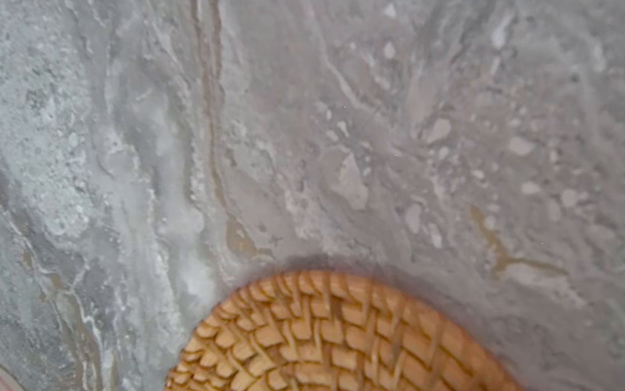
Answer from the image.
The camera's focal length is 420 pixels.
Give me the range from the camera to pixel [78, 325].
14.3 cm.
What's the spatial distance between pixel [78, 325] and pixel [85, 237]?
2.9 cm.
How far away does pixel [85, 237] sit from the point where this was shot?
13.7 cm.
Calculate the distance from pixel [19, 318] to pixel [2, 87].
7.4 cm.
